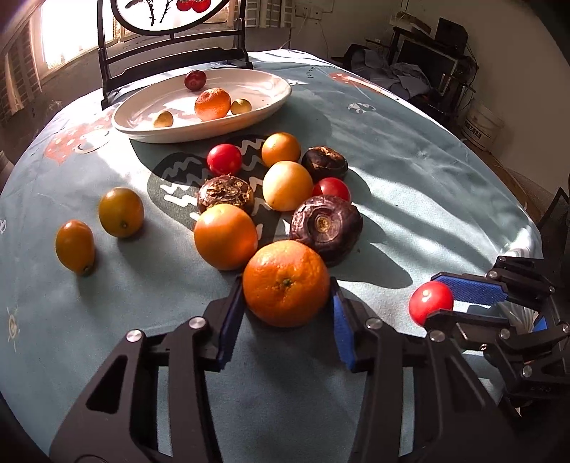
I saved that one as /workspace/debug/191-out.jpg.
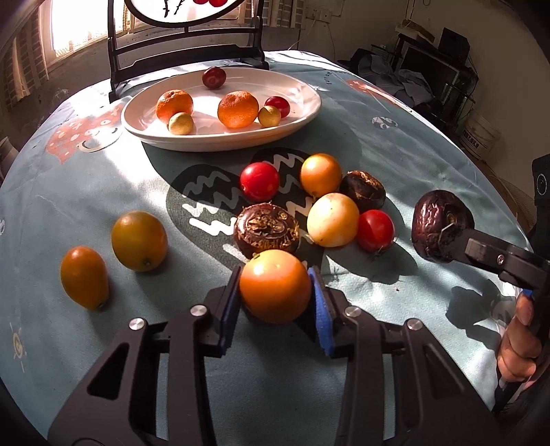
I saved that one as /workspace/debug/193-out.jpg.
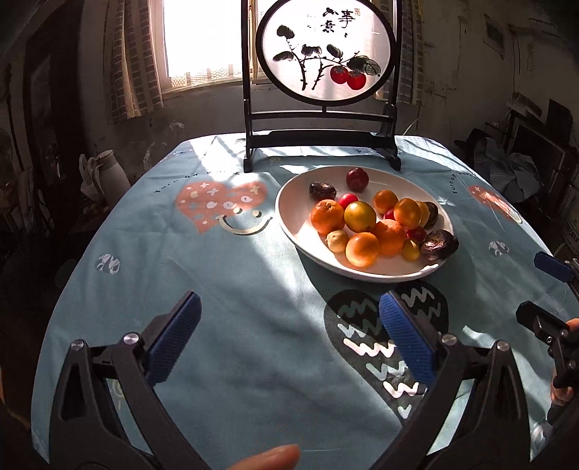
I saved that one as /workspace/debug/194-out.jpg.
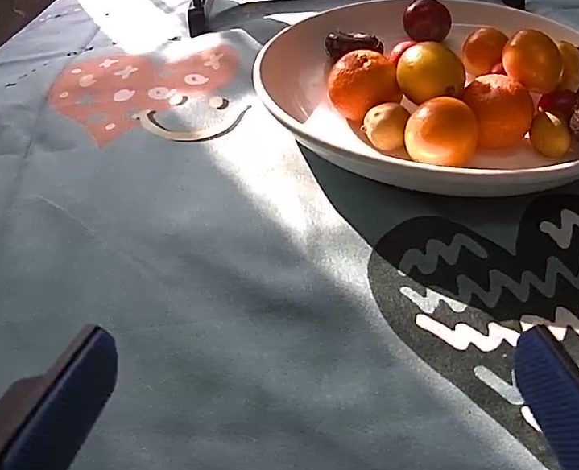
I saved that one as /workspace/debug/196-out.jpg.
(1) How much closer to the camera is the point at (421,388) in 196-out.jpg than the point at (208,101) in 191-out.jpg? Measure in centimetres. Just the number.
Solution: 3.3
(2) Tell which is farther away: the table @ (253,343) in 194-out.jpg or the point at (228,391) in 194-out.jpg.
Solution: table @ (253,343) in 194-out.jpg
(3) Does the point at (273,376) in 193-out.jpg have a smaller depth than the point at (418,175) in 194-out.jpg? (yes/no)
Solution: Yes
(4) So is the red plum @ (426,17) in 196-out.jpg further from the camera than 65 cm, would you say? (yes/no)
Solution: No
